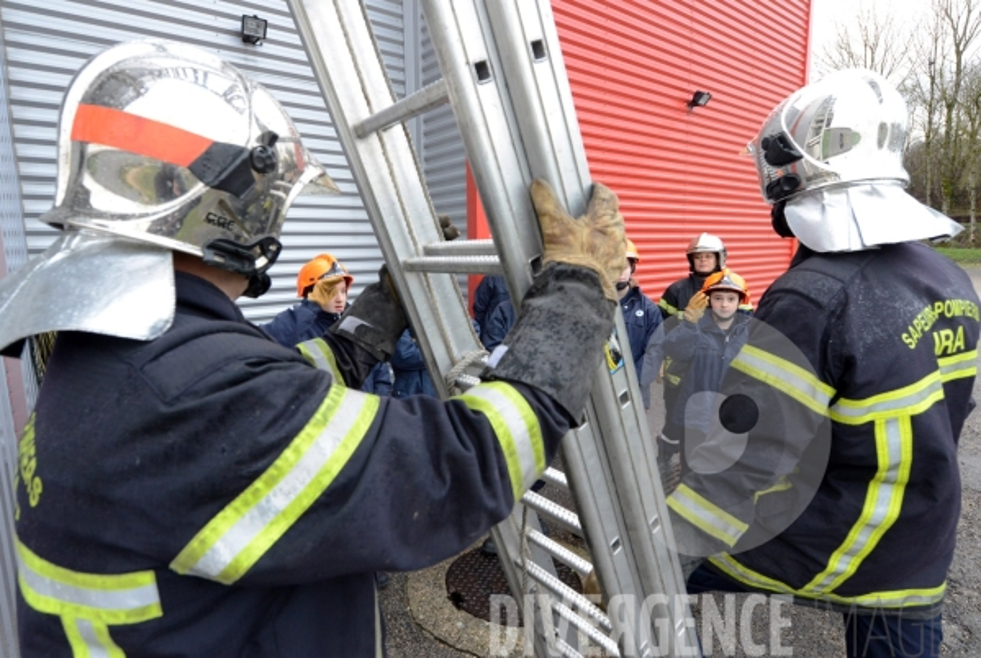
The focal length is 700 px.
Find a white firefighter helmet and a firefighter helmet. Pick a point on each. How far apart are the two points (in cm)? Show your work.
White firefighter helmet: at (842, 166), depth ≈ 108.7 cm
Firefighter helmet: at (179, 157), depth ≈ 71.2 cm
Offset across the image ≈ 86.9 cm
Depth offset = 108.7 − 71.2 = 37.5 cm
Total distance = √(offset across the image² + depth offset²) = √(86.9² + 37.5²) = 94.6 cm
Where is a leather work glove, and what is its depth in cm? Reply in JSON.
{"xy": [583, 233], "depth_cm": 78.0}
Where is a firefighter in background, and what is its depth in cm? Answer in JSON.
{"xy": [670, 308], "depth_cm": 274.4}
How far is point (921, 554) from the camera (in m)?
1.09
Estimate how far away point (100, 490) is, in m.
0.65
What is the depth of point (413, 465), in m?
0.67
